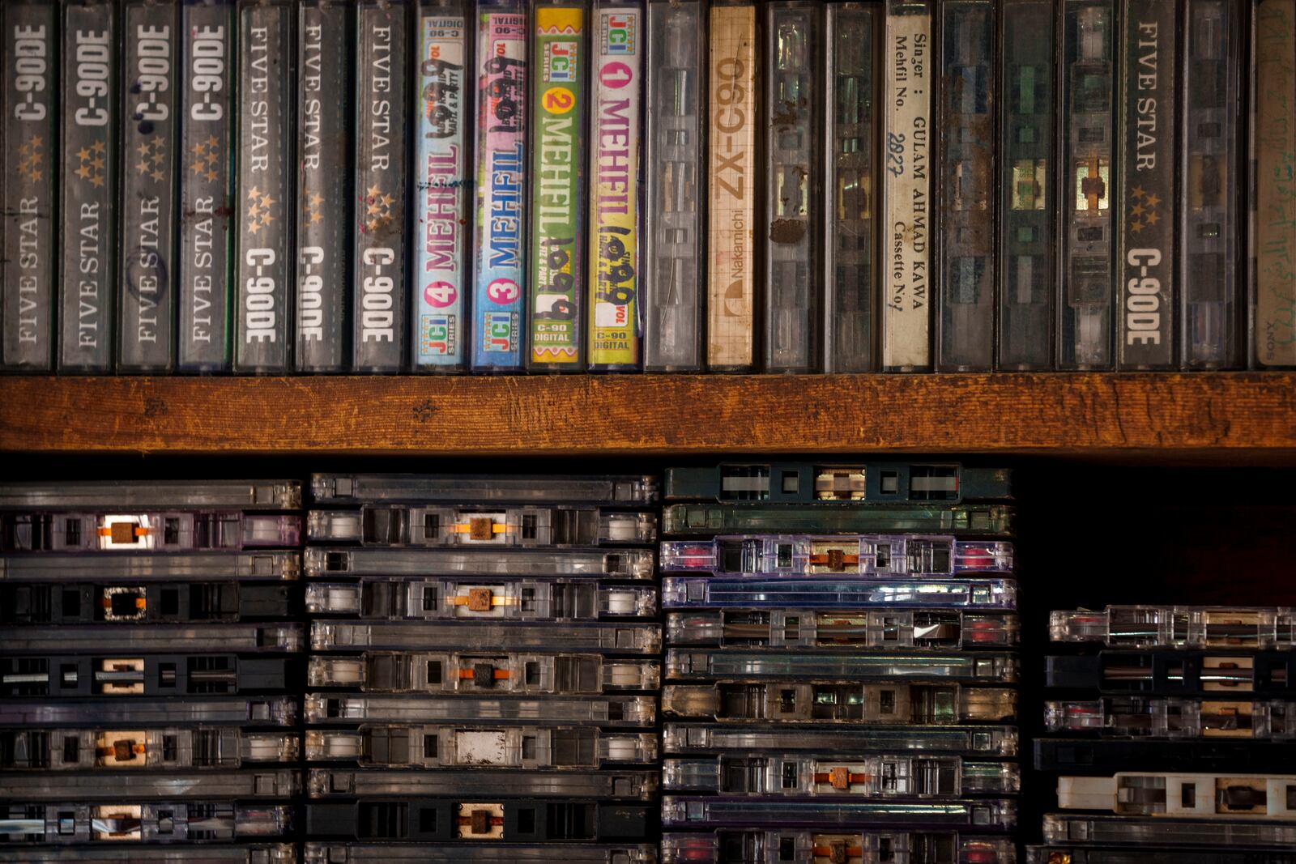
### Give me a length estimate for the cassette tape @ (835, 555).
Best guess, 9.9 cm.

### How long do you think the clear plastic cassette shell @ (483, 673) is?
Best guess, 10.1 cm.

### Looking at this photo, what's the depth of the clear plastic cassette shell @ (483, 673)?
It's 67.5 cm away.

